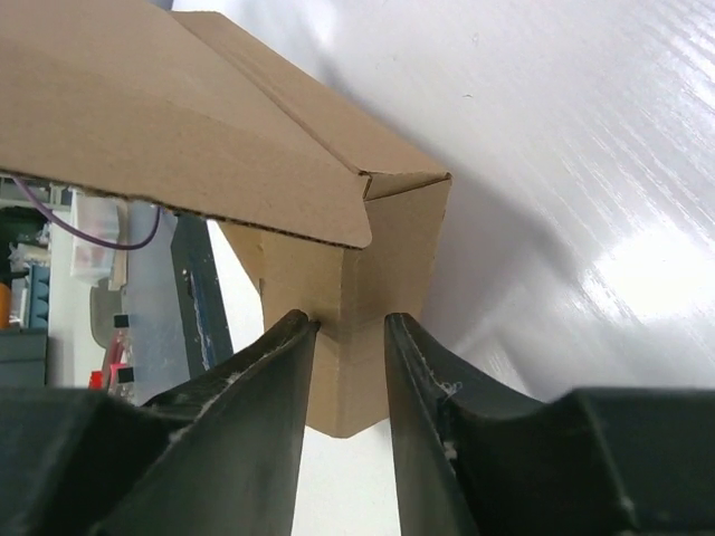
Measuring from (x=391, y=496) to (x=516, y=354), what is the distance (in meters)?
0.106

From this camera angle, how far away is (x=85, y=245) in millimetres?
884

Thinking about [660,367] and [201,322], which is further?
[201,322]

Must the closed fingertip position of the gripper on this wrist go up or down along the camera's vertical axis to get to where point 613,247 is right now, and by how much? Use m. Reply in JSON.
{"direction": "up", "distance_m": 0.024}

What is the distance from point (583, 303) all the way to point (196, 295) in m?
0.431

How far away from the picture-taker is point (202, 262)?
0.480m

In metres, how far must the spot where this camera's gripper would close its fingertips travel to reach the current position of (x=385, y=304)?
0.014

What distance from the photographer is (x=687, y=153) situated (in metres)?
0.118

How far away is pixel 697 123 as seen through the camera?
0.117 meters

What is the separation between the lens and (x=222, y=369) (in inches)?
3.56

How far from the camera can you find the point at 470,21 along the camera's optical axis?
0.181 meters

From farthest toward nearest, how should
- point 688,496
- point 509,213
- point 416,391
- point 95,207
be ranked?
point 95,207
point 509,213
point 416,391
point 688,496

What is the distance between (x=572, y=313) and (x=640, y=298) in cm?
2.1

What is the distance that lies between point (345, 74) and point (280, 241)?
15.5 cm

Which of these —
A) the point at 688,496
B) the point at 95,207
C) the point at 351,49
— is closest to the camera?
the point at 688,496

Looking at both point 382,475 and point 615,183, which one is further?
point 382,475

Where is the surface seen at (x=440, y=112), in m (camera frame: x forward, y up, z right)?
(0.194, 0.068, 0.038)

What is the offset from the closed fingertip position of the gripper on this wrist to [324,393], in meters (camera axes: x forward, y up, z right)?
(0.015, -0.030, -0.009)

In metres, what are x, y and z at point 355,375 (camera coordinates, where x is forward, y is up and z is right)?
(0.161, -0.041, 0.000)

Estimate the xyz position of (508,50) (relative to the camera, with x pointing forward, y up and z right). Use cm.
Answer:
(16.6, 8.2, 5.9)

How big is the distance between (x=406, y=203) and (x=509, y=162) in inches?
2.19

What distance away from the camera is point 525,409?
67mm

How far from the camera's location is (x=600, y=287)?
136mm

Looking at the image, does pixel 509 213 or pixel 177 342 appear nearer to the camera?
pixel 509 213

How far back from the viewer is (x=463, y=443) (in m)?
0.054

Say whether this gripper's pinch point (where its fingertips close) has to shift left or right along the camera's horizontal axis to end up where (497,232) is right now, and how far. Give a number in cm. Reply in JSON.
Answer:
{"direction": "right", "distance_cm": 5.7}

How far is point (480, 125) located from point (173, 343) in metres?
0.514
